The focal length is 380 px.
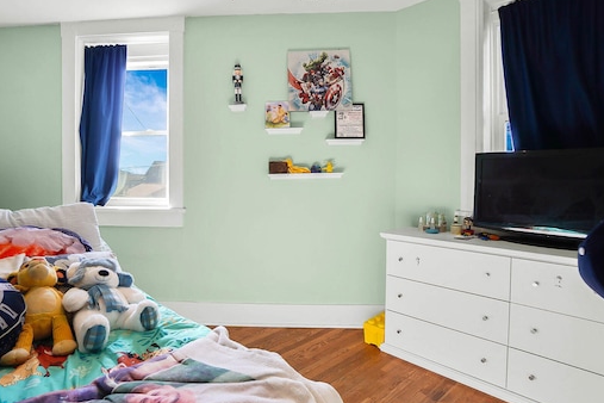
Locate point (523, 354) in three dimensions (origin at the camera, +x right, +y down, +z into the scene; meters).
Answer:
(1.15, 0.80, 2.06)

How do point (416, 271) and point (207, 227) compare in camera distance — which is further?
point (207, 227)

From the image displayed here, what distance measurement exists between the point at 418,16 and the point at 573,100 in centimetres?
122

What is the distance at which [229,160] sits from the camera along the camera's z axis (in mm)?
3038

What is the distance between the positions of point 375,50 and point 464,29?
0.62 meters

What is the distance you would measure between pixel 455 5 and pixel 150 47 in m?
2.38

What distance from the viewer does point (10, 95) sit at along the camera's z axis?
10.2ft

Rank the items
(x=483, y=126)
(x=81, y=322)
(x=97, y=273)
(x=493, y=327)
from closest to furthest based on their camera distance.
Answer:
(x=81, y=322), (x=97, y=273), (x=493, y=327), (x=483, y=126)

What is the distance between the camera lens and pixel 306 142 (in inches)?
119

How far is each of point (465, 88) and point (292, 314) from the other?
208 centimetres

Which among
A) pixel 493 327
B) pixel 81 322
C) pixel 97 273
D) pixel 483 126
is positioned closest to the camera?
pixel 81 322

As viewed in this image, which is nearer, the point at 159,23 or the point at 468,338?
the point at 468,338

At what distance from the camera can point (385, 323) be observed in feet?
8.69

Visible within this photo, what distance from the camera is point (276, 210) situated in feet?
10.0

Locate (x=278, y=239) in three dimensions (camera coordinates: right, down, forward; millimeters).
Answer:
(-201, 306, 3064)

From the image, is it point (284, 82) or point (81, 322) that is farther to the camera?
point (284, 82)

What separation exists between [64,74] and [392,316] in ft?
10.5

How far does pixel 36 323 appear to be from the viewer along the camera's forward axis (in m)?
1.22

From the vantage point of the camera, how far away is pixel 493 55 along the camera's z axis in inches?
108

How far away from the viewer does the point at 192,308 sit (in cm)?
305

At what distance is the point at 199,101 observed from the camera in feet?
9.94

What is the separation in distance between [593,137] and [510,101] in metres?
0.50

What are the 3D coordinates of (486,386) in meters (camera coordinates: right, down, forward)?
(1.02, 1.03, 2.17)
